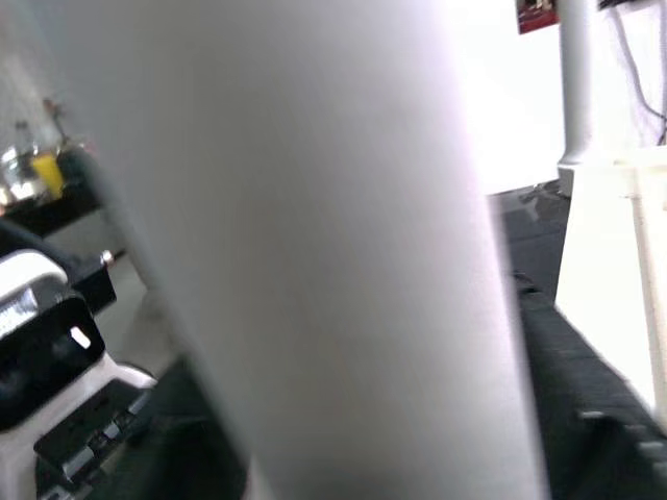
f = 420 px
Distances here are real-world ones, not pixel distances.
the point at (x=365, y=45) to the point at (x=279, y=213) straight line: 2 cm
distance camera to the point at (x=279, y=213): 5 cm
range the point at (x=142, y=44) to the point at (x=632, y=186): 44 cm
